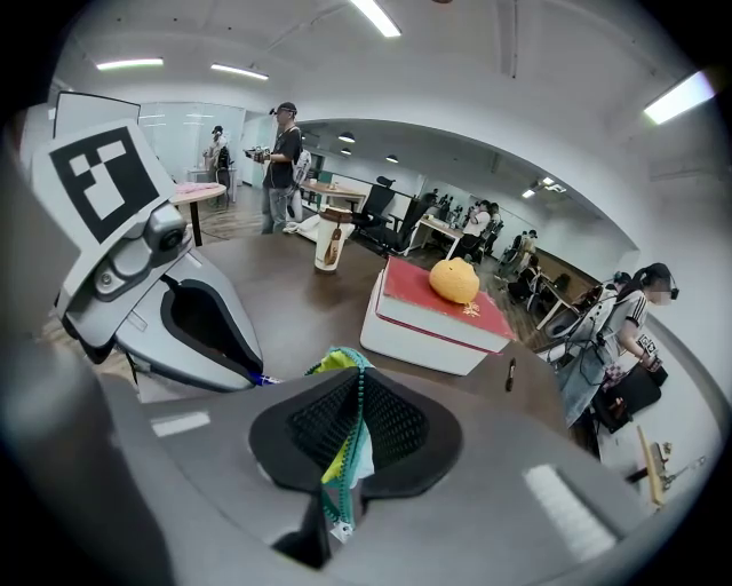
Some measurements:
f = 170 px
Out of the point at [356, 180] and the point at [281, 305], the one further from the camera is the point at [356, 180].
Between the point at [329, 287] and the point at [350, 317], the object deeper in the scene is the point at [329, 287].
By my estimate, the point at [275, 362] is 25 cm from the camera.
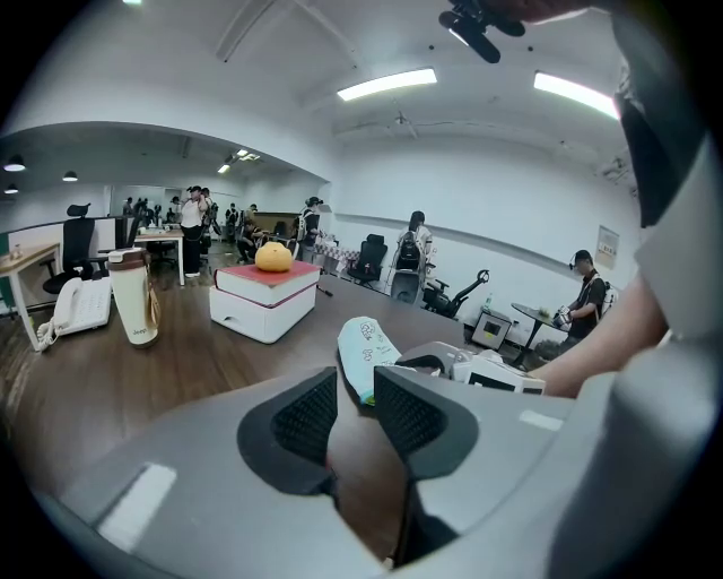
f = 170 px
Out of the point at [437, 218] and the point at [255, 277], the one further from the camera is the point at [437, 218].
Between the point at [355, 365] and the point at [497, 286], the object deeper in the scene is the point at [497, 286].
By my estimate, the point at [249, 173] is 461 cm from the camera.
